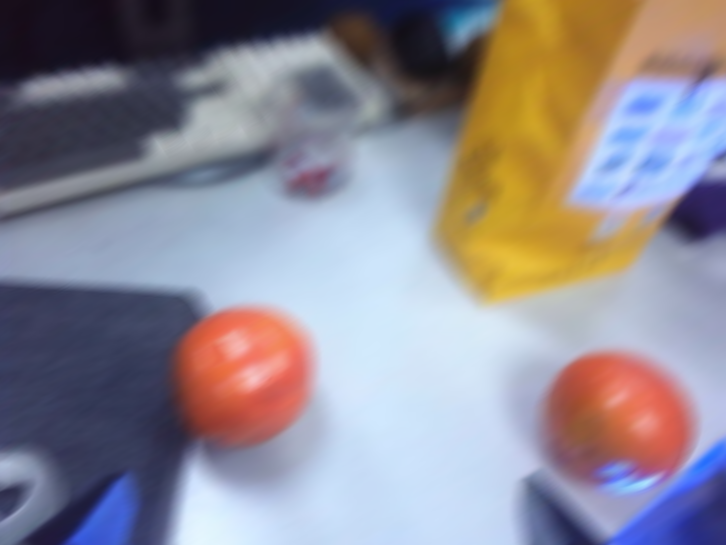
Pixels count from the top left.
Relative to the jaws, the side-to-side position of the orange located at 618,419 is 5.3 inches to the right.
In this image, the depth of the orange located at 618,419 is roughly 10.5 inches.
